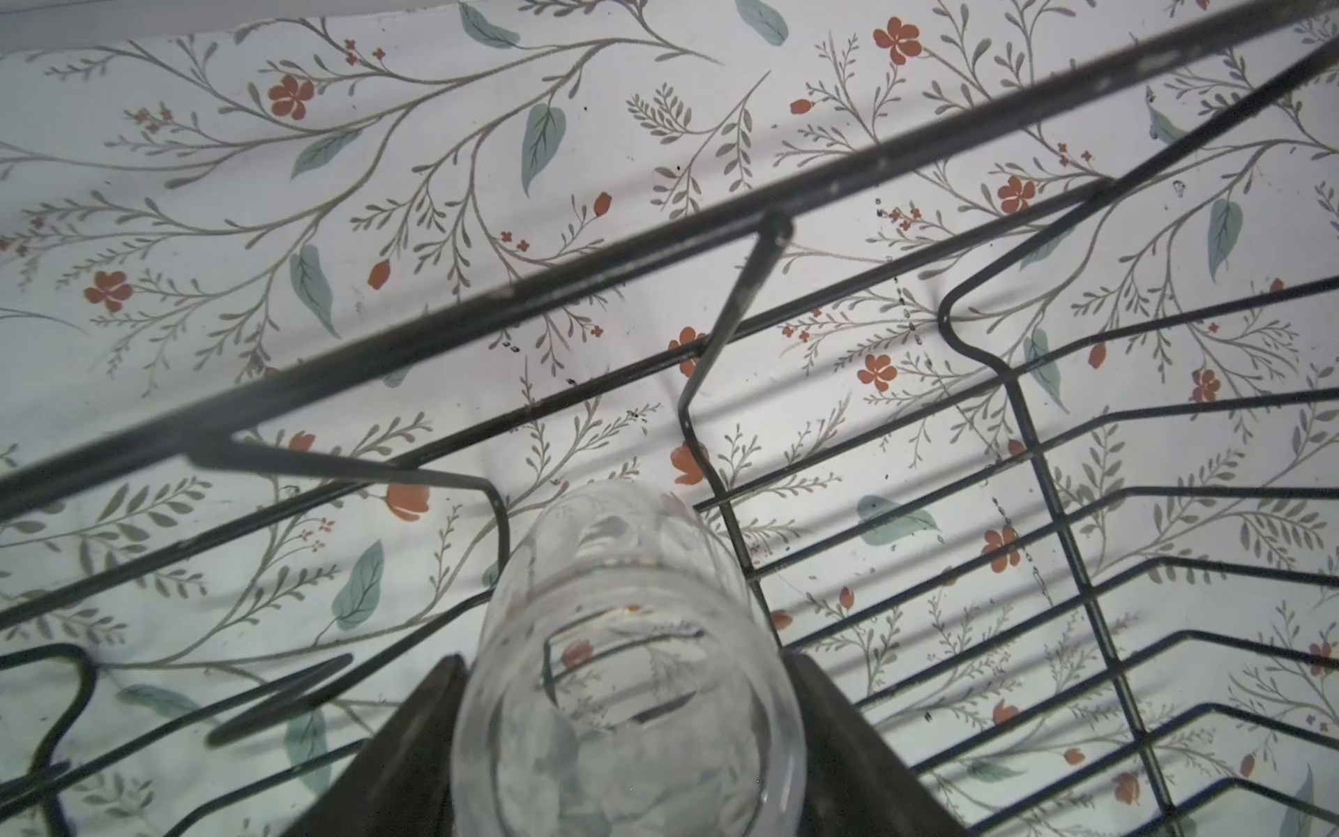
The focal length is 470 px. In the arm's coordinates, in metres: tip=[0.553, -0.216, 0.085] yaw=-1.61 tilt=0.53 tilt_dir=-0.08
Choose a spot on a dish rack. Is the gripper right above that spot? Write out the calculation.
Dish rack: pixel (760, 213)
Spot straight below the gripper: (625, 685)
Offset right in the image ≈ 0.018 m
Offset up in the image ≈ 0.074 m
Image right, in the arm's axes = (cos(yaw), sin(yaw)) = (cos(-1.61), sin(-1.61)) = (-0.039, -0.999)
Image up, in the arm's axes = (-sin(yaw), cos(yaw)) = (0.999, -0.039)
Move = offset right · image right + offset up · image up = 0.018 · (-0.039, -0.999) + 0.074 · (0.999, -0.039) = (0.073, -0.021) m
New position = tip + move = (0.553, -0.216) + (0.073, -0.021) = (0.626, -0.237) m
Distance to move = √(0.073² + (-0.021)²) = 0.076 m
Lined up (within 0.02 m)? 0.076 ≥ 0.02, so no
